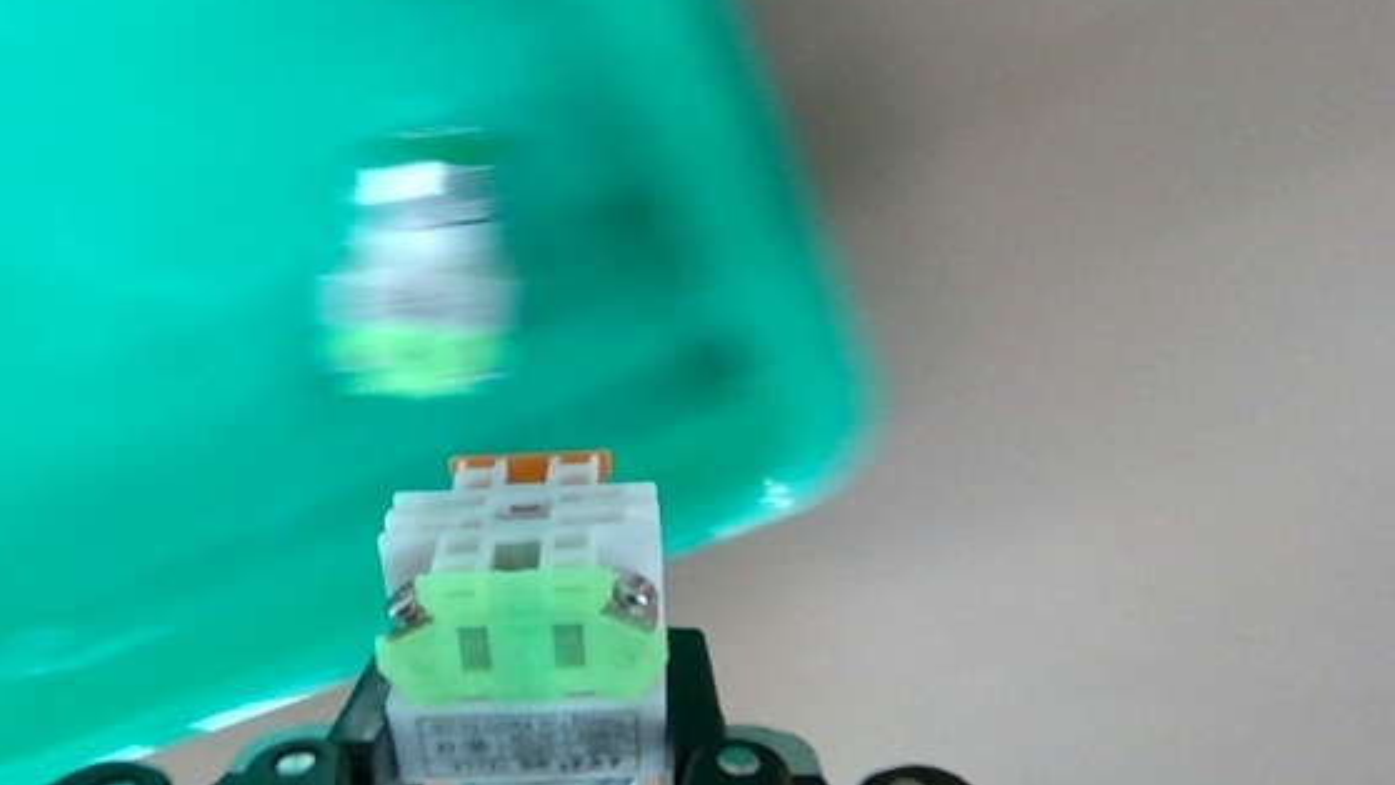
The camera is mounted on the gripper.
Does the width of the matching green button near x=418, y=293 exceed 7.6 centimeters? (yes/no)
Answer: No
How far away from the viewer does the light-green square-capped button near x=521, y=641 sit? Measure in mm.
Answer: ~112 millimeters
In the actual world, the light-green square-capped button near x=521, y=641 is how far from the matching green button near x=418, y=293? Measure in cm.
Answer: ~16.6 centimeters
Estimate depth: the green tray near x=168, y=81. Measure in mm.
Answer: ~239 millimeters
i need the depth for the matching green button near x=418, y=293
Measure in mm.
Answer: ~266 millimeters
